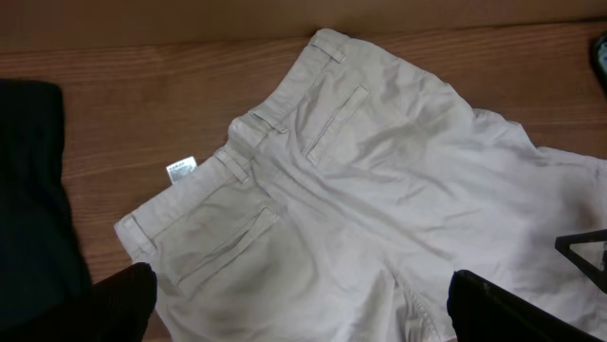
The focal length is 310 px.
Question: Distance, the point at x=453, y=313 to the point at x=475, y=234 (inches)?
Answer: About 15.1 inches

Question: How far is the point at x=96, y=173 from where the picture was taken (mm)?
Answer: About 390 millimetres

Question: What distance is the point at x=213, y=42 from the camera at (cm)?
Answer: About 43.2 centimetres

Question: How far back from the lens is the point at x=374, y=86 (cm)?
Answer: About 44.4 centimetres

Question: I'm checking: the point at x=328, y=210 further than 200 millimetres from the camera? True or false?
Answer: True

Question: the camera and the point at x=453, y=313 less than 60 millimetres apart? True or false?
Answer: False

